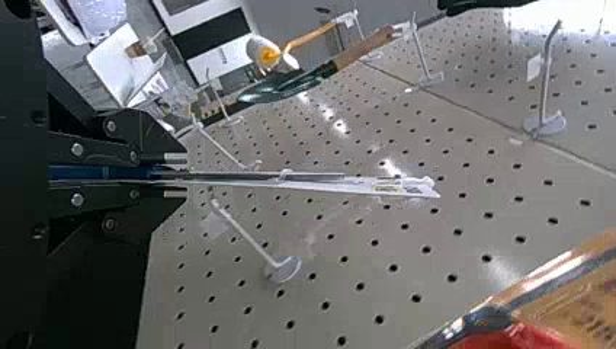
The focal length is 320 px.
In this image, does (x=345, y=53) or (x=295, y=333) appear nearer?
(x=295, y=333)

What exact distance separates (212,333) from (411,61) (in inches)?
18.91

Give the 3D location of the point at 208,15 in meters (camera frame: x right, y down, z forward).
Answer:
(-1.846, -2.787, 5.539)

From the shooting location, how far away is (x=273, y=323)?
9.28 inches

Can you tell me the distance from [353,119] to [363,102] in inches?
1.81

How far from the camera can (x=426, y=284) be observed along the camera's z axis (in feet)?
0.725

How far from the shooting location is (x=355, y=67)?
583 millimetres

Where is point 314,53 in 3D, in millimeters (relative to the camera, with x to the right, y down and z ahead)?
(26, -2001, 5254)

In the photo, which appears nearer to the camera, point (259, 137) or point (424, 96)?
point (424, 96)

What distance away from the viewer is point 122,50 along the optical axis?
174.7 cm

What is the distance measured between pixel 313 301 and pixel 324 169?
0.535 ft

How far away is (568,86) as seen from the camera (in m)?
0.338

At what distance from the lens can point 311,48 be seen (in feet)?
17.146

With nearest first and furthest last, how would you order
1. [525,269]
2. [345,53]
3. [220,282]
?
1. [525,269]
2. [220,282]
3. [345,53]

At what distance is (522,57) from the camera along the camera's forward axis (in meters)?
0.417

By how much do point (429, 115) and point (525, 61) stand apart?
0.155m

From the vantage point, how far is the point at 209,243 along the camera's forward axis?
32.9 cm
